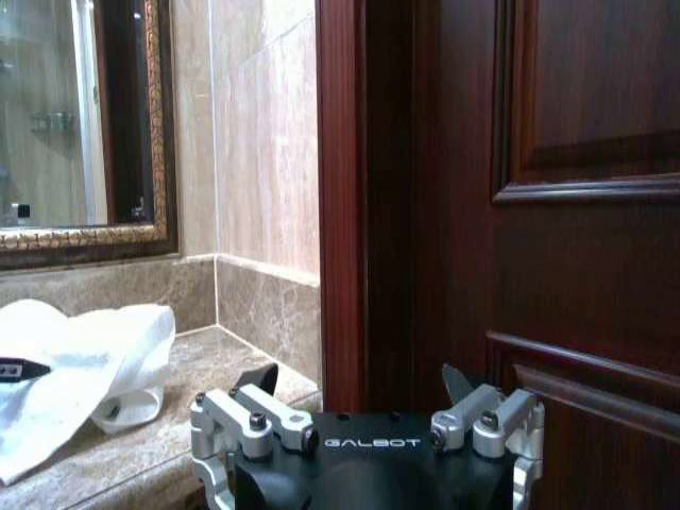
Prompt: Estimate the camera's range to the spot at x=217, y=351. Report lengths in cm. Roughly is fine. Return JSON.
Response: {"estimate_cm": 65}

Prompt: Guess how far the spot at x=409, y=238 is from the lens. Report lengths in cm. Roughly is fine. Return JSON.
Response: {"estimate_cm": 51}

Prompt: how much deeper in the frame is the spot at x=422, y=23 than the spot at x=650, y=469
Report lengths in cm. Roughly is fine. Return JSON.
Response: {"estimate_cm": 15}

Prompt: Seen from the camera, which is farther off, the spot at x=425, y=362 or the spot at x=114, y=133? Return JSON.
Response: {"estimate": "spot at x=114, y=133"}

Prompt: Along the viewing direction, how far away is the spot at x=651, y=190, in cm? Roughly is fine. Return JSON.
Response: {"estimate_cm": 32}

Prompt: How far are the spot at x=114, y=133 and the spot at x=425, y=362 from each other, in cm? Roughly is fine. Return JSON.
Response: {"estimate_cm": 63}

